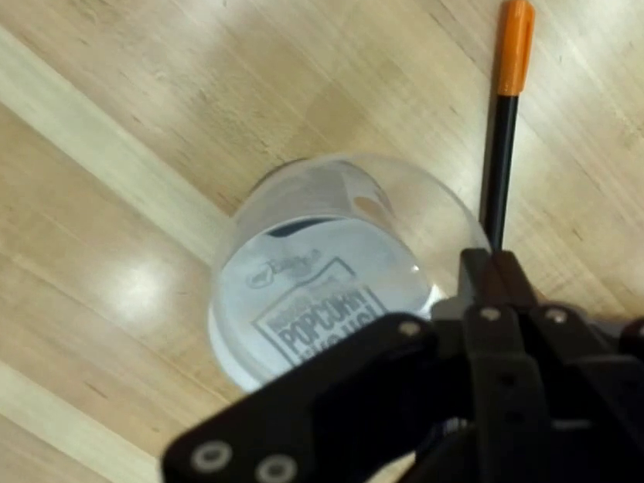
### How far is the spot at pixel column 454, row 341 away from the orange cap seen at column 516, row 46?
Roughly 16.9cm

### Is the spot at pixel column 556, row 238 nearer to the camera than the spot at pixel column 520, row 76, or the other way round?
The spot at pixel column 520, row 76

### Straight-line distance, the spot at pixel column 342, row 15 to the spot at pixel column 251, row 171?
Roughly 8.1cm

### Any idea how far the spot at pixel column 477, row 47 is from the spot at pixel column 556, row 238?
Roughly 10.5cm

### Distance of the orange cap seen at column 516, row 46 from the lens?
Roughly 23.9cm

